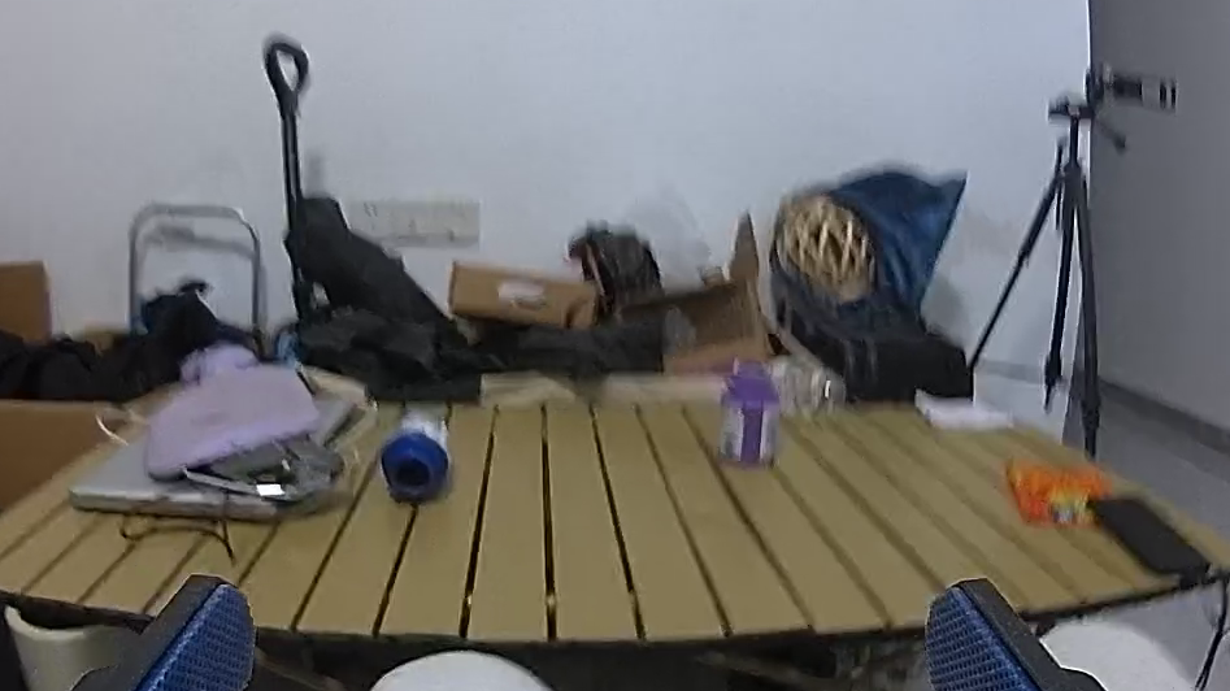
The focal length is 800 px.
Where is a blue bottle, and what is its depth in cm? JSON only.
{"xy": [414, 457], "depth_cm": 69.6}
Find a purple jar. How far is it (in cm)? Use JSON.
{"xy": [747, 394], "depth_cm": 80.6}
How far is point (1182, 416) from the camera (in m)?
2.176
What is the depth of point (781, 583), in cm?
57.3
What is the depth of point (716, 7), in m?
1.458
